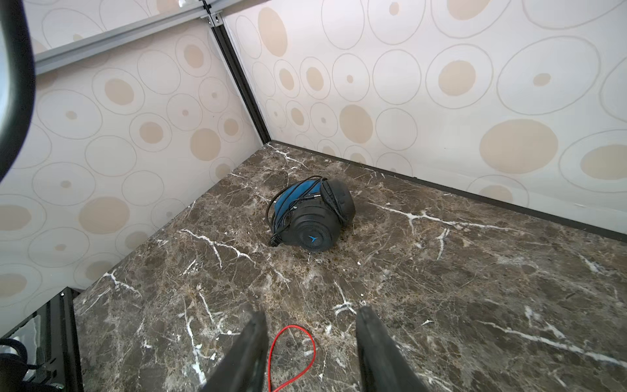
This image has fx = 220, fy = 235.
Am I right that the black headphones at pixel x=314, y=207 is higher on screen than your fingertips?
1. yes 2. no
1
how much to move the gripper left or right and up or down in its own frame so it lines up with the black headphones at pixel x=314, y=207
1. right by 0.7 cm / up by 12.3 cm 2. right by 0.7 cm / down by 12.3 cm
2
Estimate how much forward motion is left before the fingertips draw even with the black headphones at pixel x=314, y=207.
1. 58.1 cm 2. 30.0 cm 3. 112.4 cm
2
